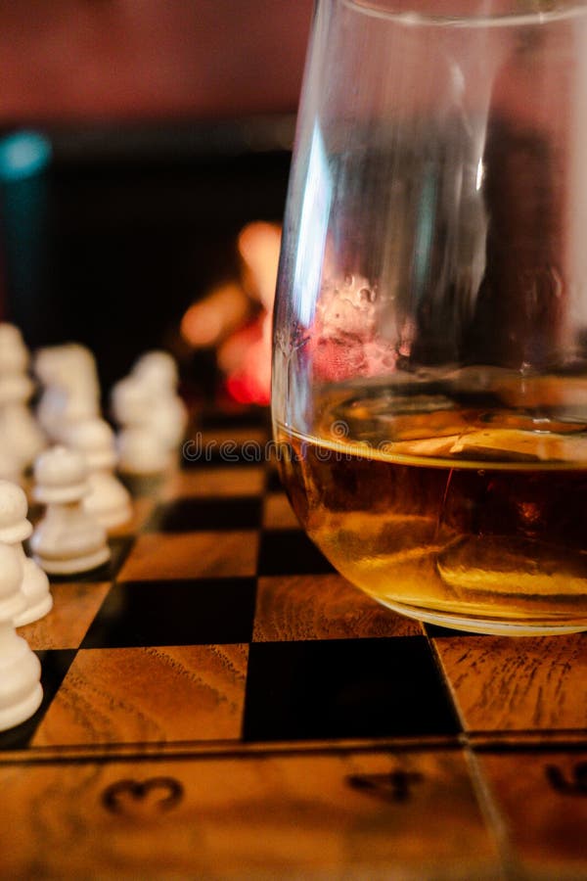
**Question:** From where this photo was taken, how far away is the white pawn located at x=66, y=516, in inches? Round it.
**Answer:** I'd say 15 inches.

